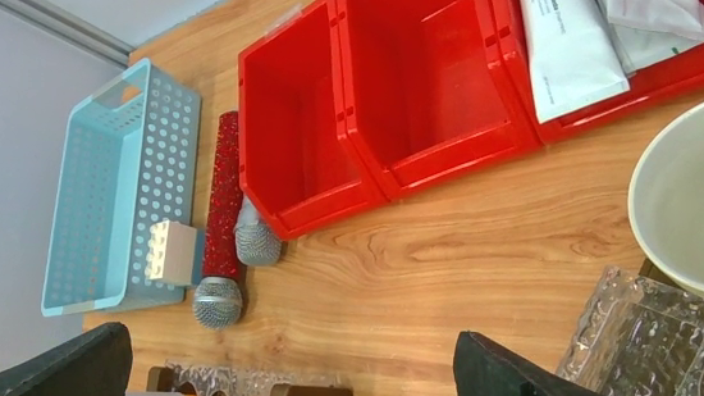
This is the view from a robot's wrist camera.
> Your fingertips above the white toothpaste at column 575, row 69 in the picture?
No.
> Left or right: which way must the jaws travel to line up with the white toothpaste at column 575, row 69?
To reach the white toothpaste at column 575, row 69, the hand has to go right.
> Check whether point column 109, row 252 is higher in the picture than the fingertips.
Yes.
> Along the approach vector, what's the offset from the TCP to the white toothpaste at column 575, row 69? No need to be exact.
The remaining forward travel before the fingers are even with the white toothpaste at column 575, row 69 is 0.21 m.
